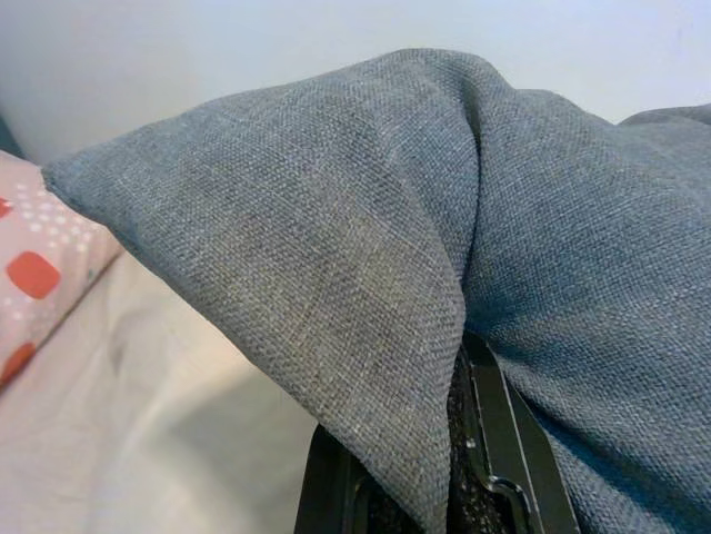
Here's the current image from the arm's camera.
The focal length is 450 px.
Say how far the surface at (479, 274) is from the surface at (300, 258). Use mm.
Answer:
about 40 mm
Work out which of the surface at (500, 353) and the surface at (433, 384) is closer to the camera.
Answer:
the surface at (433, 384)
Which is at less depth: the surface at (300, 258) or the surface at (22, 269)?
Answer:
the surface at (300, 258)
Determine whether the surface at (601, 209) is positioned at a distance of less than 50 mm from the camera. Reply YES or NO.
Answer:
NO
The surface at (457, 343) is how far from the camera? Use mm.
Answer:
about 74 mm
